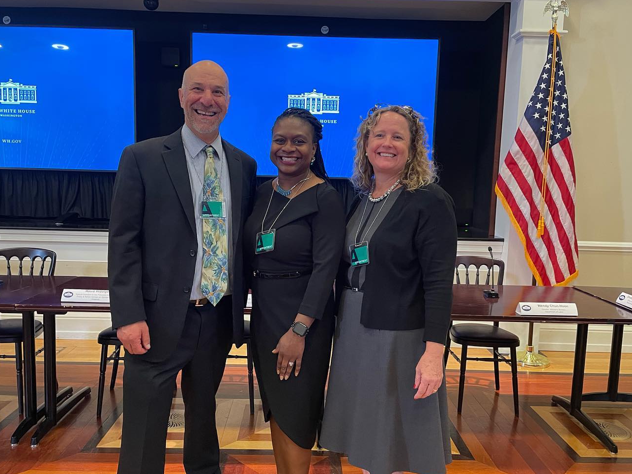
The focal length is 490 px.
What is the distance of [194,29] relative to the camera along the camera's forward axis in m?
4.52

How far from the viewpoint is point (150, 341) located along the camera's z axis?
165 centimetres

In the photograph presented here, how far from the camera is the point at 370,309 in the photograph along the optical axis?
1.55 m

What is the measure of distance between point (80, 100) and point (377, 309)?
3895 mm

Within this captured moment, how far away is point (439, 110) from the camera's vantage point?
15.8ft

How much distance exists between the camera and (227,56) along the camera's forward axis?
4.44 metres

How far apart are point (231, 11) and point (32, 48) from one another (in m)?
1.79

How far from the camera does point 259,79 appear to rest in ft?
14.7

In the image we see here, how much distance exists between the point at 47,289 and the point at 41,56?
8.52ft

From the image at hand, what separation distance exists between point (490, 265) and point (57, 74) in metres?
3.96

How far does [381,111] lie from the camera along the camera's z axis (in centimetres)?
164

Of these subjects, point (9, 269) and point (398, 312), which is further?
point (9, 269)

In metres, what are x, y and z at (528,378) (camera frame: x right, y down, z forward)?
(1.61, 1.08, 3.74)

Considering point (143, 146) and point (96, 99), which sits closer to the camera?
point (143, 146)

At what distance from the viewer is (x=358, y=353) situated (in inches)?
63.2

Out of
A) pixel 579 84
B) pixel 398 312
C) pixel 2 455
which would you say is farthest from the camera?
pixel 579 84

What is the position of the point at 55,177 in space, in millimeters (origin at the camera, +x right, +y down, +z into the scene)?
(-2482, -564, 4615)

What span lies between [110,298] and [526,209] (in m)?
3.32

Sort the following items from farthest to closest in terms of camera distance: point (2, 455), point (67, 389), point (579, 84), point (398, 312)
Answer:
point (579, 84) > point (67, 389) > point (2, 455) > point (398, 312)

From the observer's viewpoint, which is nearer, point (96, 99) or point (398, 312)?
point (398, 312)

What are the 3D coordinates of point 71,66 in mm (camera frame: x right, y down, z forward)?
(-2169, -1506, 4306)

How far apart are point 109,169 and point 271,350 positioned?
340 cm

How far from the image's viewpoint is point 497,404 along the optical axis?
3.22m
